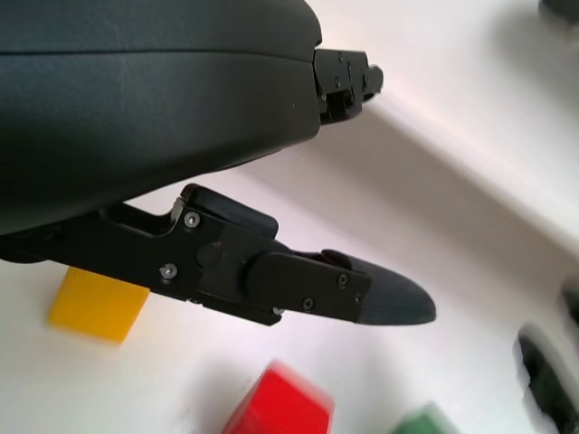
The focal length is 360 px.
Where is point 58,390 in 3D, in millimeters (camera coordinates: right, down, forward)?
(-111, 85, 169)

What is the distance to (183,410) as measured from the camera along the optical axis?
19.7 cm

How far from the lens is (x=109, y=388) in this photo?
0.18 metres

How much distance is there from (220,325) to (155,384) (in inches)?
2.84

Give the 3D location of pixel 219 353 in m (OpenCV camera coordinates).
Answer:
(-0.048, 0.097, 0.244)

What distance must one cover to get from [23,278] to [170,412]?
0.12 metres

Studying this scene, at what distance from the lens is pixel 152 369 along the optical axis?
205mm

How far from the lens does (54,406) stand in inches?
6.41

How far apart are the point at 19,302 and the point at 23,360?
36 millimetres

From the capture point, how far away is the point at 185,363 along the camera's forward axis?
222mm

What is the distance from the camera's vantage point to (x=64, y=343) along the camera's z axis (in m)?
0.19

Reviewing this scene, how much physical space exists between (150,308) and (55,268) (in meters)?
0.06

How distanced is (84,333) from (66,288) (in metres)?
0.03

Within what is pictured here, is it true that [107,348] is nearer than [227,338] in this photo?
Yes

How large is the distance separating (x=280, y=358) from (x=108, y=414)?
13.3 cm

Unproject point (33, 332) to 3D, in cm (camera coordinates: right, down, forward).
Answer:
(-13.4, 6.2, 18.5)

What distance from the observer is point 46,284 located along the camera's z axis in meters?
0.21

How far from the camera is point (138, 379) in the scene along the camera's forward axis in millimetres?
196

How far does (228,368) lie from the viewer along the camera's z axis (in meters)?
0.24
